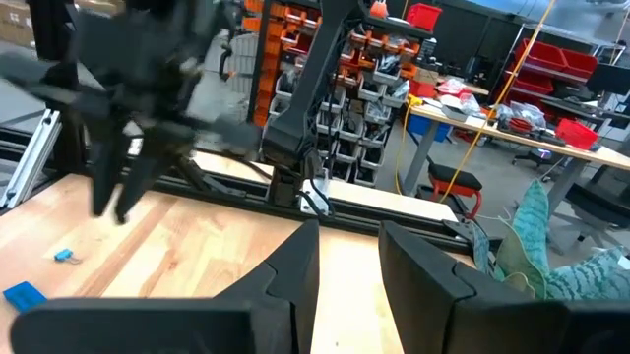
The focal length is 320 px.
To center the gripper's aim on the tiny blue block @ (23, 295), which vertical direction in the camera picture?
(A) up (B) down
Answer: B
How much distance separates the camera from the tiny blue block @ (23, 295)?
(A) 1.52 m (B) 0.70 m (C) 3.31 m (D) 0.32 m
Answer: D
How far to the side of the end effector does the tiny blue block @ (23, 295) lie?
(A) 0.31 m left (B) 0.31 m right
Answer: A
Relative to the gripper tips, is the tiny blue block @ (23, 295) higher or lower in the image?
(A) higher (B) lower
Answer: B
